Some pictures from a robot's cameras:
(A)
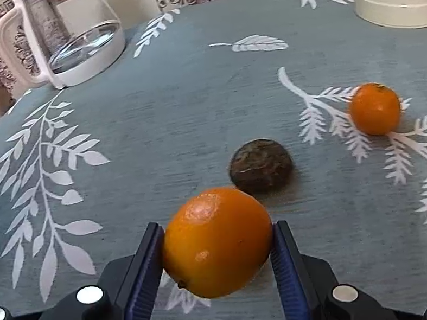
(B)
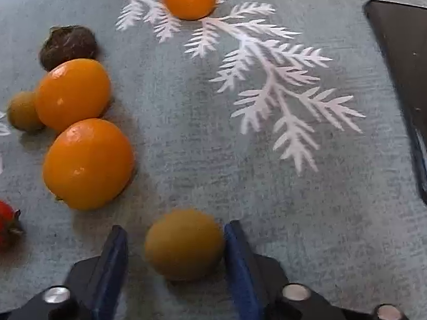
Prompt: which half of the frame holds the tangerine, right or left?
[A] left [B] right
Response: A

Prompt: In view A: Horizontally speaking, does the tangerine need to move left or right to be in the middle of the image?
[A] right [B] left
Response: B

